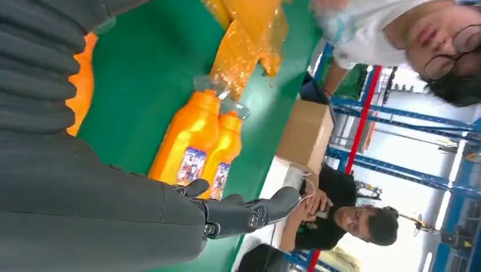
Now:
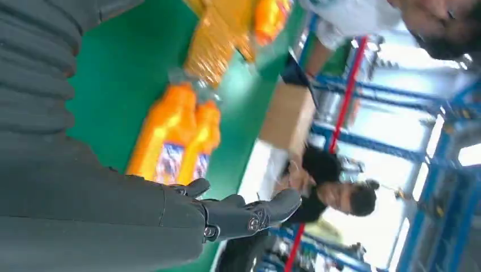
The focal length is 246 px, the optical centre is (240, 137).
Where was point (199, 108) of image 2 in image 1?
[222, 116]
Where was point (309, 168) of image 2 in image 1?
[326, 189]
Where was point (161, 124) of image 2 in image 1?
[185, 130]
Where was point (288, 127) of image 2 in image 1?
[306, 144]
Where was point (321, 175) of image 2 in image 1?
[338, 198]
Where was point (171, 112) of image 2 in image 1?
[195, 117]
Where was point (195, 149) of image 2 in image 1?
[216, 157]
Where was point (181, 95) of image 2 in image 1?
[206, 101]
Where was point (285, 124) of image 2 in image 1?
[303, 141]
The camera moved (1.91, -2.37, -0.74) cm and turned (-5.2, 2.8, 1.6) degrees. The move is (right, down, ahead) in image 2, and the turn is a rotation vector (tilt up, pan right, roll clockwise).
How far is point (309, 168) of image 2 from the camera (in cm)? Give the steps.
Same point in image 1: (326, 189)
Lens distortion: small
With the camera's turn undone = (326, 189) rotated by (5.2, -2.8, -1.6) degrees = (313, 163)
Parallax in y = 163 - 168 = -5 px, too small to triangulate
Estimated depth: about 156.0 cm
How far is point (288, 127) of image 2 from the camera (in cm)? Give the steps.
Same point in image 1: (306, 144)
Lens distortion: small
With the camera's turn undone = (306, 144) rotated by (5.2, -2.8, -1.6) degrees = (293, 120)
Parallax in y = 120 - 127 = -7 px, too small to triangulate
Estimated depth: about 85.4 cm
